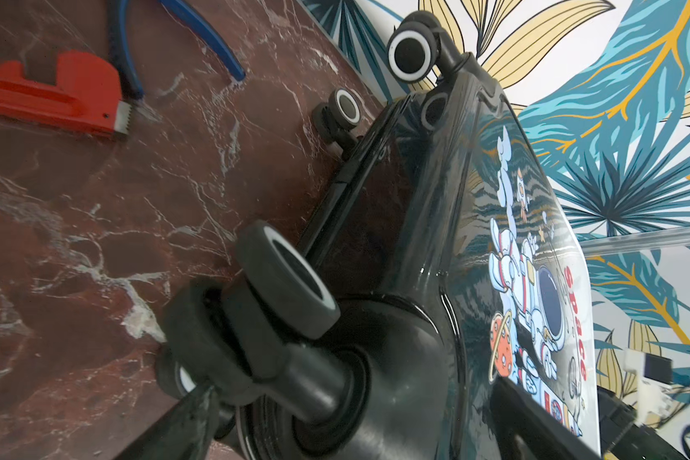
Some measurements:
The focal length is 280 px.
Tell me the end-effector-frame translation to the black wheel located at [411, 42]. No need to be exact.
2 inches right, 5 inches up and 11 inches forward
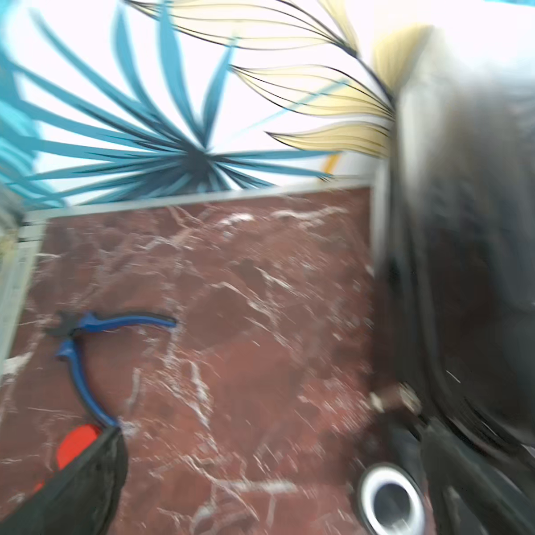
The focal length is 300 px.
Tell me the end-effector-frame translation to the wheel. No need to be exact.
4 inches right, 9 inches down and 4 inches forward
